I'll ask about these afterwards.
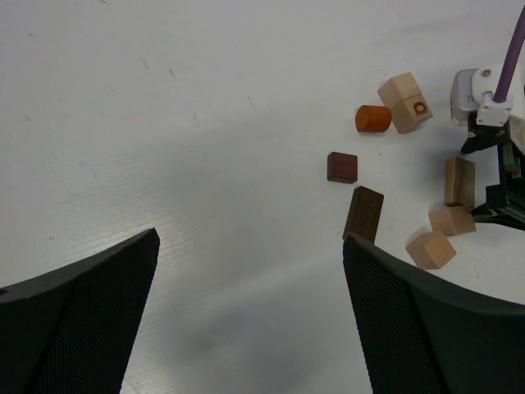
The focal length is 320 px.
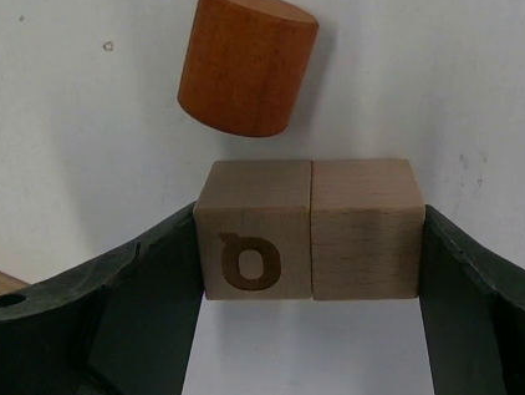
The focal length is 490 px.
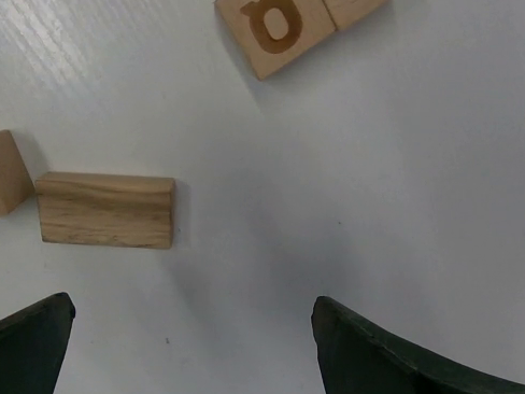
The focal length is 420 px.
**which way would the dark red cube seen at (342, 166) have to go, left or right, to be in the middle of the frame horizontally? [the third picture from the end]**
left

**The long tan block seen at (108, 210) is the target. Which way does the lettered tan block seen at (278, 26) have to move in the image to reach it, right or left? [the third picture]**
left

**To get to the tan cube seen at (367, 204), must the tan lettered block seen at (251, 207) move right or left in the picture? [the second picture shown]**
right

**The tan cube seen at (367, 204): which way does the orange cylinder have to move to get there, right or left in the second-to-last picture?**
right

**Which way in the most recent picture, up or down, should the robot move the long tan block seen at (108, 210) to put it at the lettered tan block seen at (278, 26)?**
up

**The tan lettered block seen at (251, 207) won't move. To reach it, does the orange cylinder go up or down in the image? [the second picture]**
down

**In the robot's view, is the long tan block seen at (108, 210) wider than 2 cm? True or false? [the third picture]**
true

